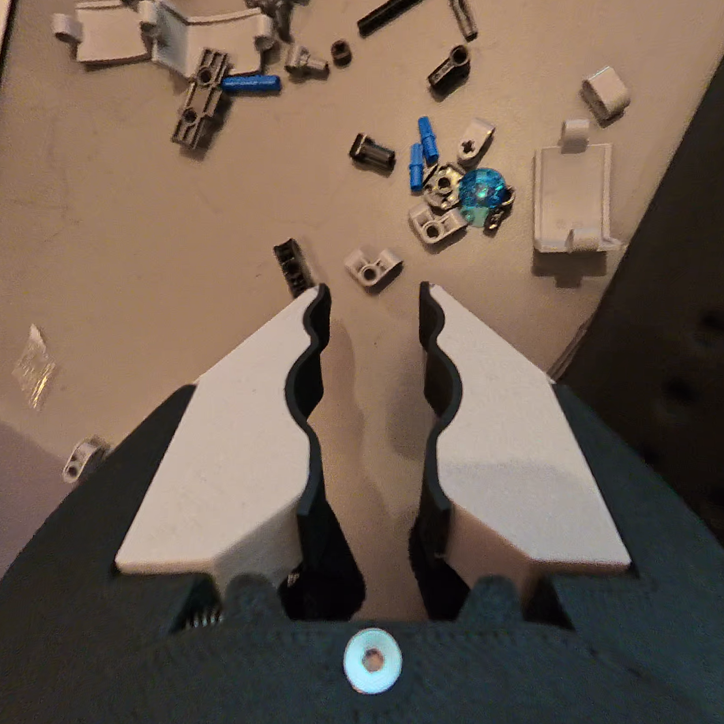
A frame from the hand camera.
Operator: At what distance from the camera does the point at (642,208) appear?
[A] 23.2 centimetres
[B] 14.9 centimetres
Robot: [B] 14.9 centimetres
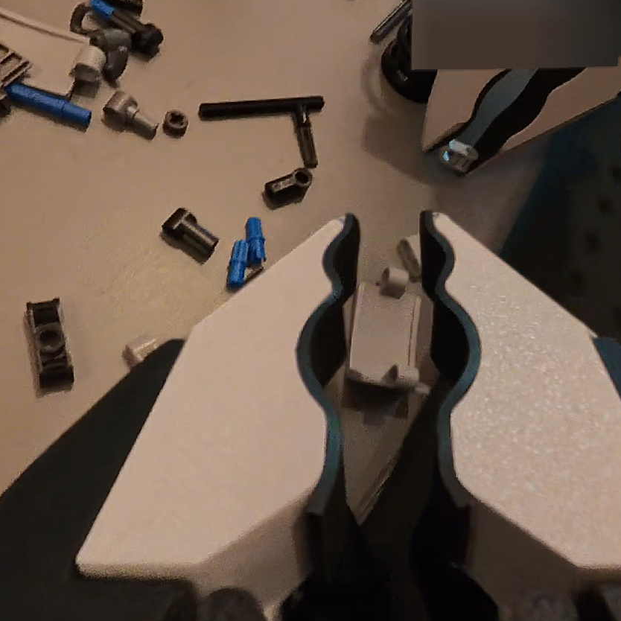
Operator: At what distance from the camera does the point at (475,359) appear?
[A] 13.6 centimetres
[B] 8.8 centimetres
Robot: [B] 8.8 centimetres
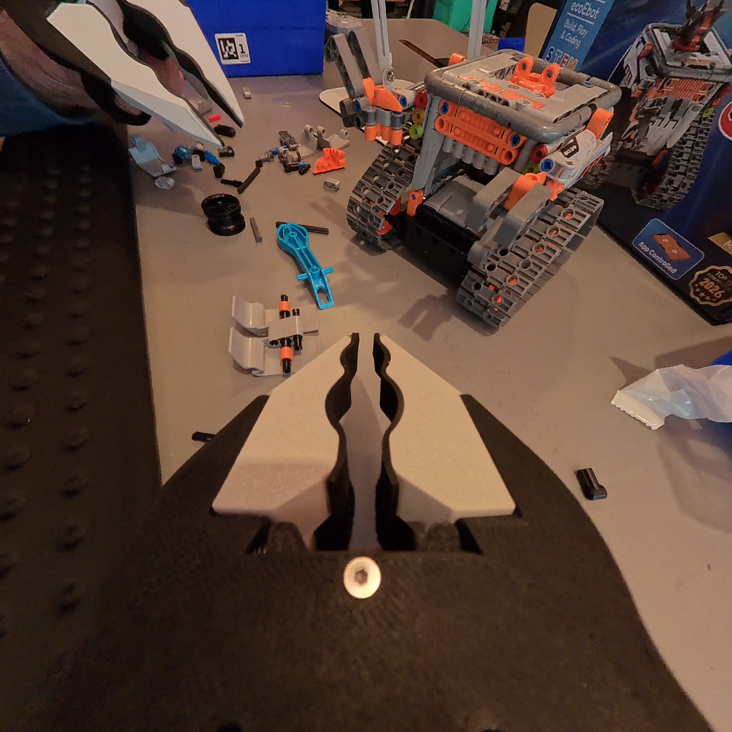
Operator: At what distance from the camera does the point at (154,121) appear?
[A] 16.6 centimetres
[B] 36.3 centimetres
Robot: [B] 36.3 centimetres
